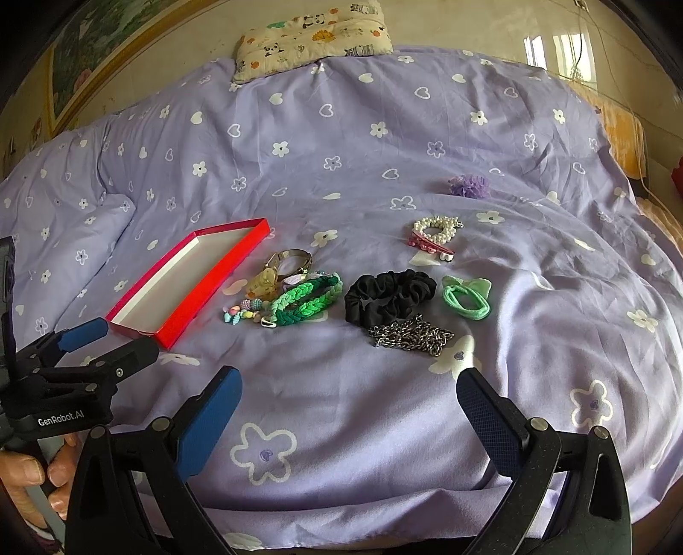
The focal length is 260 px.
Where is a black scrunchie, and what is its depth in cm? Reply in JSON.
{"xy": [389, 295], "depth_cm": 23.2}
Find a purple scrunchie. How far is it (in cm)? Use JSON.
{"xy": [470, 186], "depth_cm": 38.6}
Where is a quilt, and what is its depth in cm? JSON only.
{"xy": [342, 406], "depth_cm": 15.9}
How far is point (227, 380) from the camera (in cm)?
9.4
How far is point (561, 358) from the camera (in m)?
0.151
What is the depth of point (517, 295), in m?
0.201
